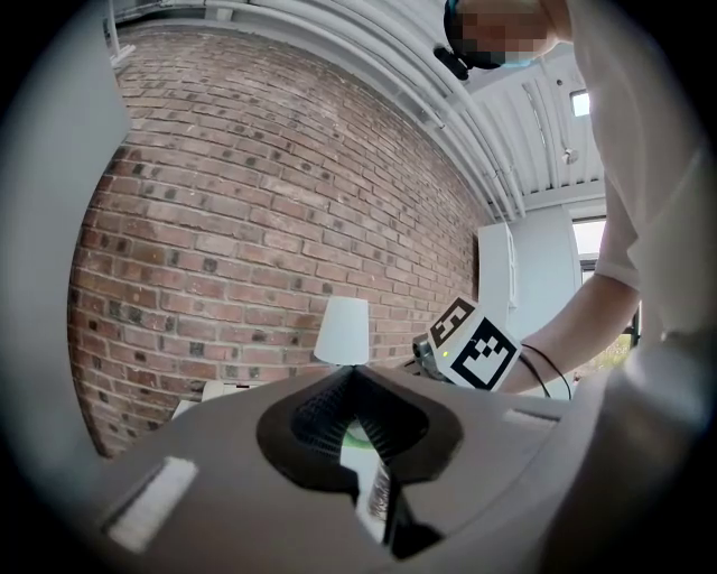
In this image, the depth of pixel (417,313) is roughly 85 centimeters.
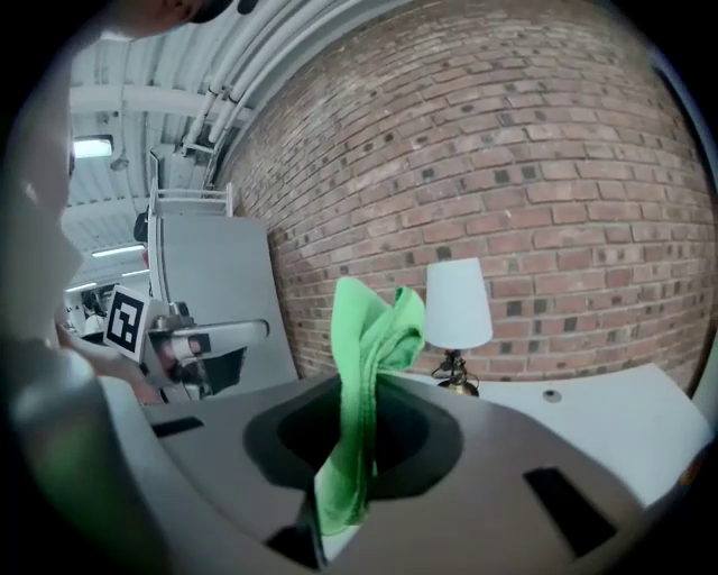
In this image, the depth of pixel (499,234) is roughly 36 centimeters.
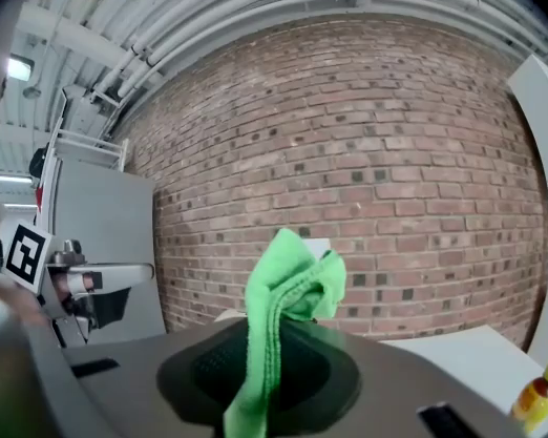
In this image, the depth of pixel (250,315) is roughly 9 centimeters.
